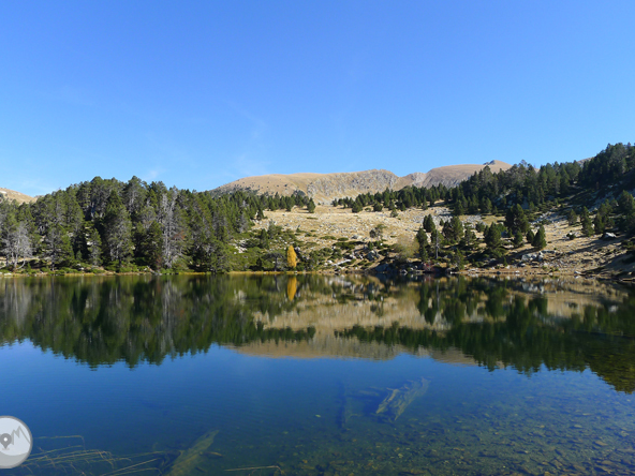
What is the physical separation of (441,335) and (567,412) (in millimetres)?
15113

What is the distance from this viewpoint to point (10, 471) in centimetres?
1066

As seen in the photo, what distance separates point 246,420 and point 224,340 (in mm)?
14591

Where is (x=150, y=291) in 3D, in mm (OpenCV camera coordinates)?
(-25821, 8333, 60369)

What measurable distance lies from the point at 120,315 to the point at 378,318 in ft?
79.9

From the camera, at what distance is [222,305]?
150ft

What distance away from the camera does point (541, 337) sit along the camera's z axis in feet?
91.0

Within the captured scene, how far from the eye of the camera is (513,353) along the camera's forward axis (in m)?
23.5

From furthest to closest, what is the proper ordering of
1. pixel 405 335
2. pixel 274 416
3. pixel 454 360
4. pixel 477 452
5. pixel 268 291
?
pixel 268 291 > pixel 405 335 > pixel 454 360 > pixel 274 416 > pixel 477 452

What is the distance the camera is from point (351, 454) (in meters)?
11.3

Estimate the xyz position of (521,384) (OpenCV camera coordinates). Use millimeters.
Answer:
(9567, 6882, 17823)

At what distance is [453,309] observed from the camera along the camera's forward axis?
42468 mm

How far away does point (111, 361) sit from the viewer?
2191cm

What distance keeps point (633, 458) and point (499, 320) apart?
993 inches

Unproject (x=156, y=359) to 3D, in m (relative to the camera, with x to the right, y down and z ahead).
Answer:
(-9.32, 7.08, 22.50)

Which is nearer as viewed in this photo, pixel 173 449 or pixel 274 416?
pixel 173 449

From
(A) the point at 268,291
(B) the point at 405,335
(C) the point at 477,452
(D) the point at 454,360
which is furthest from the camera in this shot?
(A) the point at 268,291

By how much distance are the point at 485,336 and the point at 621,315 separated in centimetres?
1737

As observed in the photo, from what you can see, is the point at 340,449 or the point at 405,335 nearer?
the point at 340,449

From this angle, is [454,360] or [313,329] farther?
[313,329]

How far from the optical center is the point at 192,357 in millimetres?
23147

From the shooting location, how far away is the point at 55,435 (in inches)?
503

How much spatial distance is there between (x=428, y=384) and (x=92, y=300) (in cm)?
4339
